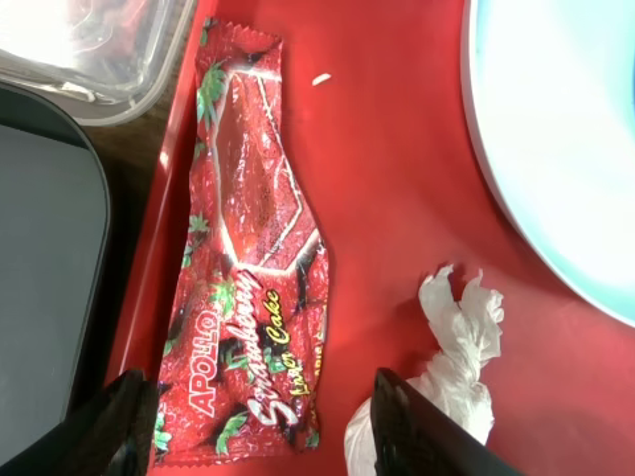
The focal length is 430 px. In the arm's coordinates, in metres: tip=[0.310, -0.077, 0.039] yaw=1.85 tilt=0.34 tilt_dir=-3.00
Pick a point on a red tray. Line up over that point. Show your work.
Red tray: at (585, 378)
Where the gripper would land: (255, 331)
Gap right in the picture ≈ 0.118 m
Gap up in the picture ≈ -0.022 m
Picture right, in the arm's axes = (cos(yaw), sin(yaw)) = (cos(1.85), sin(1.85)) = (-0.276, 0.961)
Picture up, in the arm's axes = (-sin(yaw), cos(yaw)) = (-0.961, -0.276)
Move = gap right · picture right + gap up · picture up = 0.118 · (-0.276, 0.961) + (-0.022) · (-0.961, -0.276) = (-0.011, 0.119) m
Goal = tip + move = (0.310, -0.077) + (-0.011, 0.119) = (0.299, 0.042) m
Length of the move = √((-0.011)² + 0.119²) = 0.120 m
Lined up before the move (within 0.02 m)? 0.120 ≥ 0.02, so no
